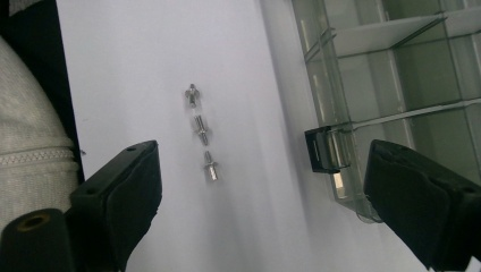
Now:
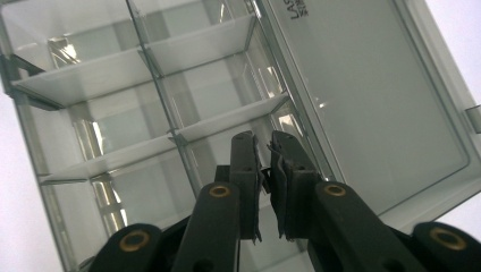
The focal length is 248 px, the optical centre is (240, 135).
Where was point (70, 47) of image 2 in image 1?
out of view
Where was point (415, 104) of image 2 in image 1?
out of view
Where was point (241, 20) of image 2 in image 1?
out of view
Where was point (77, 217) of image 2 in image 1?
[292, 95]
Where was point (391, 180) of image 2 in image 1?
out of view
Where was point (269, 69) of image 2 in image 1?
out of view
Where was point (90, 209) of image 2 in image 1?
[304, 90]
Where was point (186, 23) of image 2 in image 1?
out of view
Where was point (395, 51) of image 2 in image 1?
out of view
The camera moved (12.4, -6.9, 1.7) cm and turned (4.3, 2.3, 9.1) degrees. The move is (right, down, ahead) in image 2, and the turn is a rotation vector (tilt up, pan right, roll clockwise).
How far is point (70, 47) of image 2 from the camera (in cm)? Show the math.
Match in image 1: out of view, so can't triangulate
Depth by eye ≈ 16.2 cm
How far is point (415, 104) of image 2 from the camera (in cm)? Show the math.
Match in image 1: out of view, so can't triangulate
Depth by eye ≈ 18.0 cm
